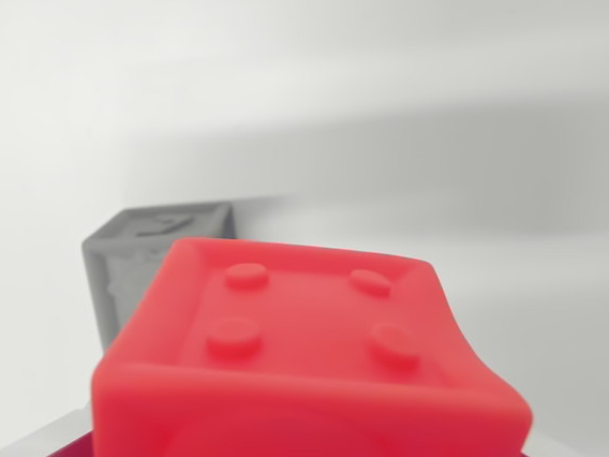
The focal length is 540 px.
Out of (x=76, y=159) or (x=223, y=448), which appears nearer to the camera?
(x=223, y=448)

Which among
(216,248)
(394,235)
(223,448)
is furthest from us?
(394,235)

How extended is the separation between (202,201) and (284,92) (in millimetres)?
65

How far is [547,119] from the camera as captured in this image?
25.4 centimetres

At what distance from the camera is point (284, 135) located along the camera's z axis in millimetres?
256

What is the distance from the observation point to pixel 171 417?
67 mm

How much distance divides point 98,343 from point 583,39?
0.913 feet

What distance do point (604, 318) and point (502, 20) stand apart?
159mm

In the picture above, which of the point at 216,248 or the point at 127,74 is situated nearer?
the point at 216,248

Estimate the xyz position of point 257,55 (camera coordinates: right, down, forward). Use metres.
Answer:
(-0.021, -0.078, 0.247)

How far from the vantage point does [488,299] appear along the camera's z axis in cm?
28.0

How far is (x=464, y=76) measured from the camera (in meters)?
0.25

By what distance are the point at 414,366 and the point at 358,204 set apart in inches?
7.67

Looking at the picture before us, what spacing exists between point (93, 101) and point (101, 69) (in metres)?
0.01

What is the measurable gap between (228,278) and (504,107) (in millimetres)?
204

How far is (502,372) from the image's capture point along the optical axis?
29.1 cm

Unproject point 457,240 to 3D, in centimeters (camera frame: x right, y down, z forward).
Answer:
(7.6, 0.6, 27.1)

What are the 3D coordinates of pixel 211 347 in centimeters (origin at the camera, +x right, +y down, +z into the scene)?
(-1.2, 1.6, 7.1)

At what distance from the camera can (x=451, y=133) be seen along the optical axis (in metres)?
0.26

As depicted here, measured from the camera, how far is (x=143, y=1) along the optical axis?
0.24m

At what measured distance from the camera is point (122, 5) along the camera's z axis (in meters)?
0.24

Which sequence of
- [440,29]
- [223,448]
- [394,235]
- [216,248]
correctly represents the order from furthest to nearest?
[394,235] → [440,29] → [216,248] → [223,448]

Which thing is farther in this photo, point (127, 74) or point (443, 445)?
point (127, 74)
